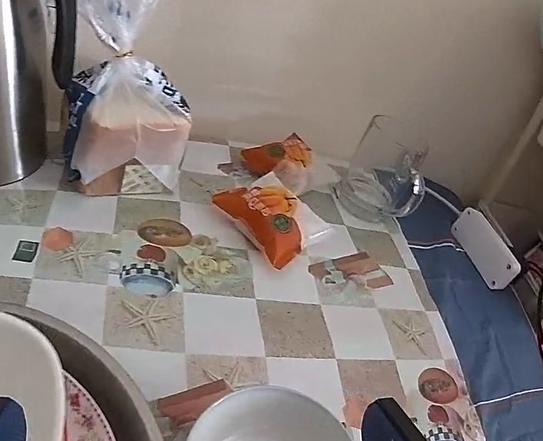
The surface at x=100, y=127 is how far from the camera? Round it.
Answer: 35 centimetres
Tell me how far it is between the surface at x=270, y=7 and the surface at x=463, y=46. Round it.
Answer: 28 centimetres
How far back from the lens is the surface at x=463, y=46? Round it.
Answer: 54 centimetres
The surface at x=5, y=232 and the surface at x=270, y=7: which is further from the camera?
Answer: the surface at x=270, y=7
How distant is the surface at x=276, y=177 from the surface at x=216, y=164? Round it.
Answer: 9 centimetres
Tell me how far into the scene the surface at x=216, y=164 sits, measured from the camera. Round it.
Answer: 52 centimetres
Guess how far the surface at x=88, y=219 is from the lens. Round it.
Answer: 38 centimetres
Depth reading at the surface at x=276, y=177? Round it.
Answer: 47 centimetres
